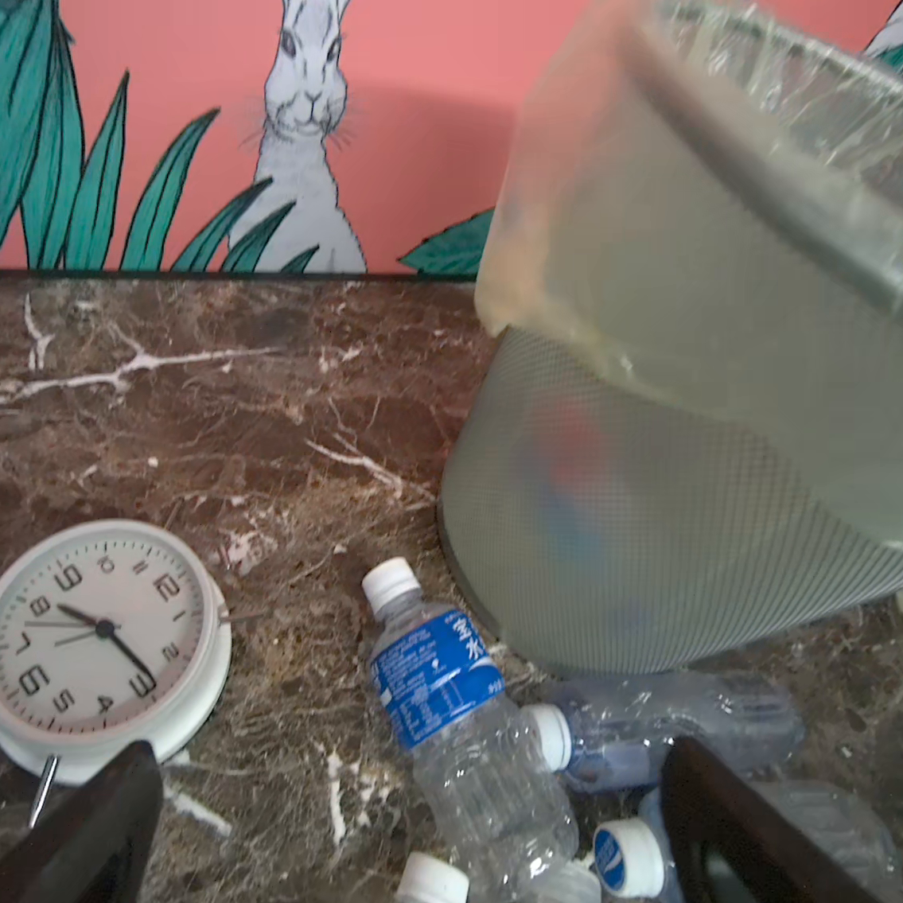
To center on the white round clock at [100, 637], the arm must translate left.
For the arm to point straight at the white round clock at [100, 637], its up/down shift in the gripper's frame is 0.096 m down.
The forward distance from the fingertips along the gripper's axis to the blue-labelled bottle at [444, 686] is 0.133 m.
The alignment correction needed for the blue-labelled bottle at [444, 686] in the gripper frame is 0.022 m right and 0.130 m down.
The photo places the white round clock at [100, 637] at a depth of 0.254 m.
